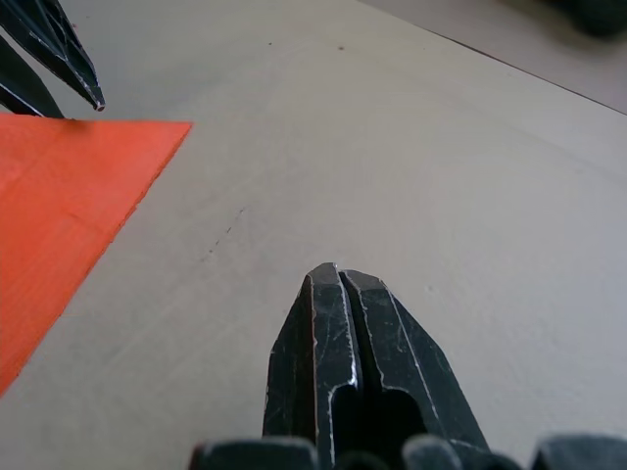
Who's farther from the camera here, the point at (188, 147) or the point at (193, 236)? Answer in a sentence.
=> The more distant is the point at (188, 147).
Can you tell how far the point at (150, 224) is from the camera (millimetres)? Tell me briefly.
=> Depth: 153 millimetres.
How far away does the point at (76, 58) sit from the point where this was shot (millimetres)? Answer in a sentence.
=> It's about 143 millimetres away.
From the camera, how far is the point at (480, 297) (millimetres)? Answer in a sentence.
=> It's about 146 millimetres away.
